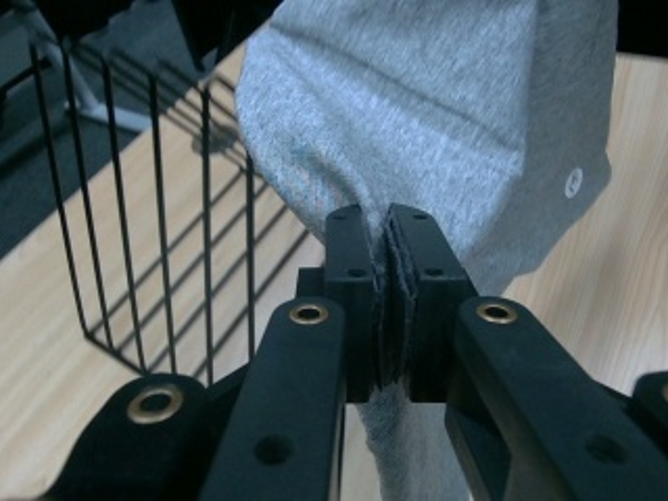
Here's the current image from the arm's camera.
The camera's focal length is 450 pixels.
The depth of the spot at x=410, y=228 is 0.099 metres.
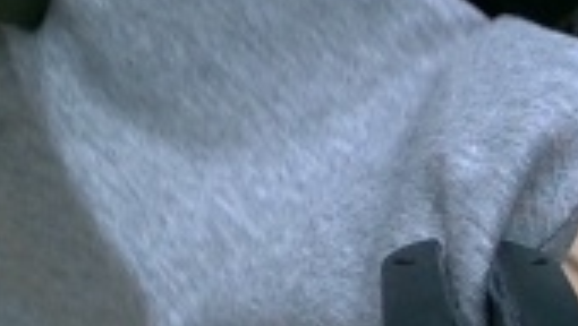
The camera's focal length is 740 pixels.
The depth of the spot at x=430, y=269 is 0.098 metres.
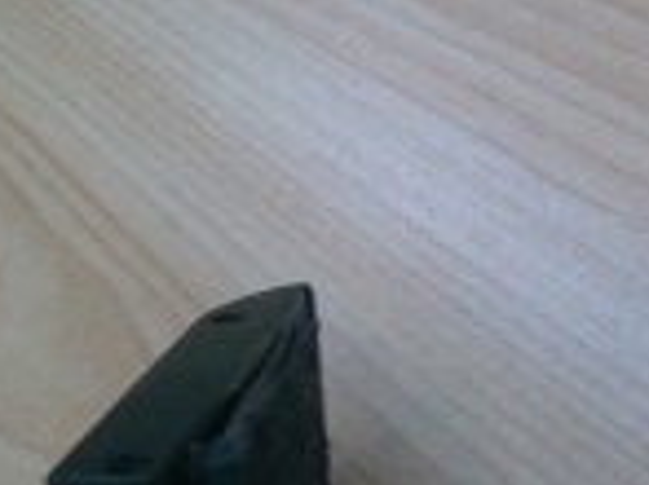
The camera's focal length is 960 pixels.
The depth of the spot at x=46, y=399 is 0.130 metres.
